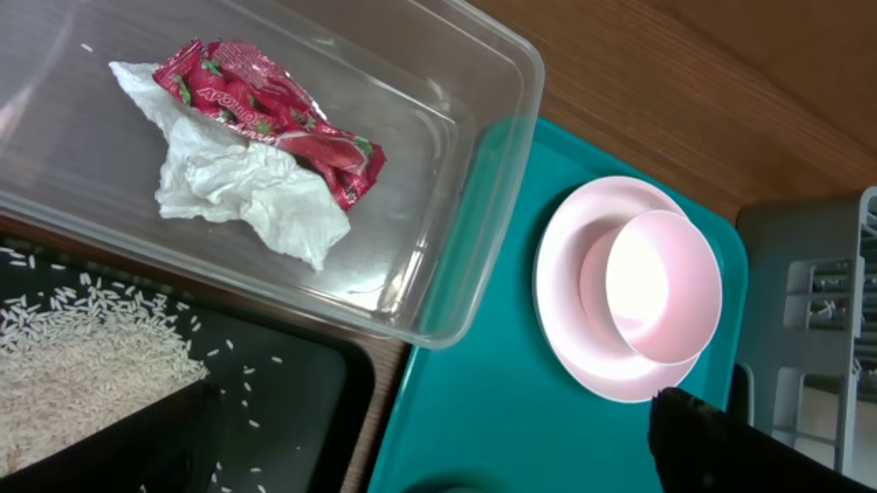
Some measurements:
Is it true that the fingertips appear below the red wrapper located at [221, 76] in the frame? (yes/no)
Yes.

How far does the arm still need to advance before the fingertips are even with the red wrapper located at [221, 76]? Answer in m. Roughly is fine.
That'd be 0.20 metres.

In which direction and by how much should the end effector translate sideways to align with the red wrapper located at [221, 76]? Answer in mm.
Probably 124 millimetres left.

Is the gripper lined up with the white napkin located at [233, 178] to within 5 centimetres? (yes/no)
no

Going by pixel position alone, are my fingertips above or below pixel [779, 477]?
The fingertips appear above pixel [779, 477] in the photo.

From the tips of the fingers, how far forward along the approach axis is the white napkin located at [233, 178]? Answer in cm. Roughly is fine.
Around 18 centimetres to go.

